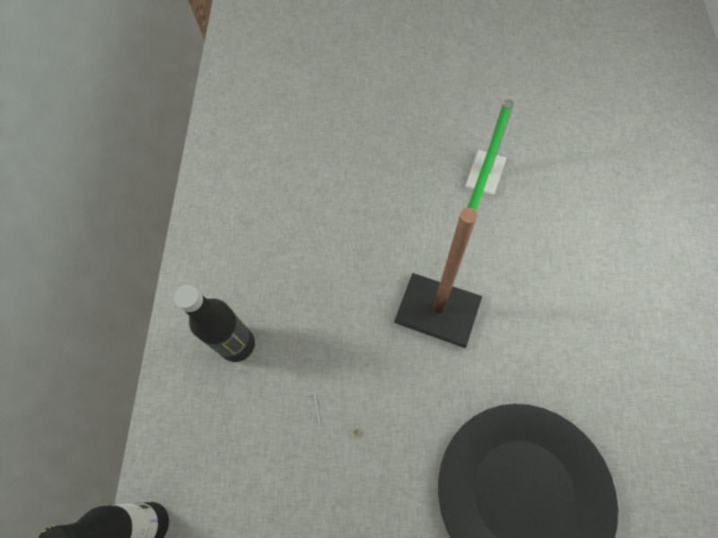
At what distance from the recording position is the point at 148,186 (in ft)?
4.748

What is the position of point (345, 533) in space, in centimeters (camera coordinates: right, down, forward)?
(-2.0, 37.2, 70.7)

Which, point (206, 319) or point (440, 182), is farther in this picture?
point (440, 182)

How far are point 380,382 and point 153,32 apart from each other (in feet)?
4.186

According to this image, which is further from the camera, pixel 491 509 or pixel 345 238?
pixel 345 238

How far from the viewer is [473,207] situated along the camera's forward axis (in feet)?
2.147

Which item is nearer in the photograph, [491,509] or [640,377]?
[491,509]

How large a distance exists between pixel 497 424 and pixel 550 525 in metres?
0.147

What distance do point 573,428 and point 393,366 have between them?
0.277 metres

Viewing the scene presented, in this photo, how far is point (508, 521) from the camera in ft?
2.296

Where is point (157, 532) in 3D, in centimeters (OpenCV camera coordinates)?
(-27.5, 36.0, 68.5)

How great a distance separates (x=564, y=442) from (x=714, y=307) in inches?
13.55

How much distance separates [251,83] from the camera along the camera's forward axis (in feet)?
3.402

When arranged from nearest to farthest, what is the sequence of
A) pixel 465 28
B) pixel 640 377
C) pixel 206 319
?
pixel 206 319 < pixel 640 377 < pixel 465 28

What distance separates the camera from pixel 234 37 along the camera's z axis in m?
1.091

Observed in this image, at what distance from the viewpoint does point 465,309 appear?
0.811m

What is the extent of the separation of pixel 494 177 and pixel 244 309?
0.498 meters

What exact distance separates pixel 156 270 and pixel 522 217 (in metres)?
1.089

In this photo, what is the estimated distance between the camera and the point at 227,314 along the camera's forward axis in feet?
2.250

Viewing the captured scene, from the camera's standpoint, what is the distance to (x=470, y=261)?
0.860 meters

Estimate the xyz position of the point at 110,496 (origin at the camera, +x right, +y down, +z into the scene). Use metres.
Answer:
(-0.621, 0.569, 1.256)

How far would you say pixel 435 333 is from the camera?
79.8 centimetres

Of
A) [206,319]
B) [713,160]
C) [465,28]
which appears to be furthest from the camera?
[465,28]
